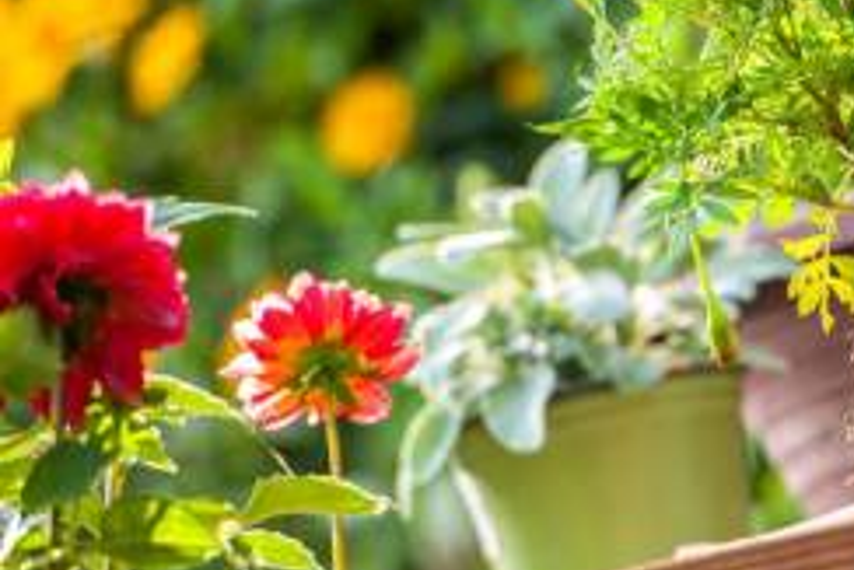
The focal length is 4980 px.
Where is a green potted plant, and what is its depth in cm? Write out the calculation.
Pixel: (575, 372)
Endpoints: (533, 169), (621, 564)
Apparent span = √((621 - 533)² + (564 - 169)²) = 405 px
Physical span ≈ 21.1 cm
Distance from the camera = focal length × physical span / apparent span = 4980 × 21.1 / 405 = 259.5 cm
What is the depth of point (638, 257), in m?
2.699
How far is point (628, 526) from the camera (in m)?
2.554
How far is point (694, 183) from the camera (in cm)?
186.3
